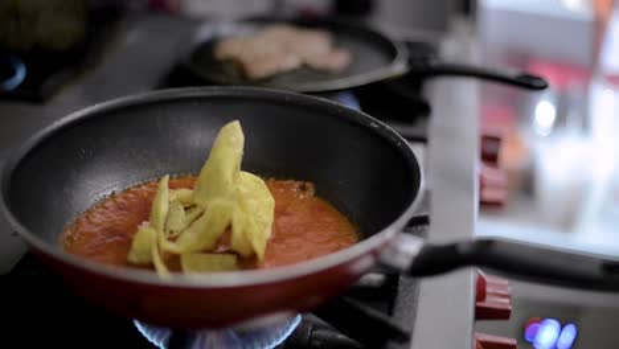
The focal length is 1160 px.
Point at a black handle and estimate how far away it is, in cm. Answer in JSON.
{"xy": [476, 73], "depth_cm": 120.7}
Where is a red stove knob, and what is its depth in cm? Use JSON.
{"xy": [492, 298], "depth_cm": 102.6}
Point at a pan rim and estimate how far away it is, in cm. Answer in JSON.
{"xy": [320, 85], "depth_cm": 119.3}
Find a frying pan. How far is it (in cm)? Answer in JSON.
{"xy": [359, 73], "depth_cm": 131.9}
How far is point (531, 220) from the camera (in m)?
1.589
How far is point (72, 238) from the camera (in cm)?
96.4
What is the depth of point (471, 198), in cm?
112.3
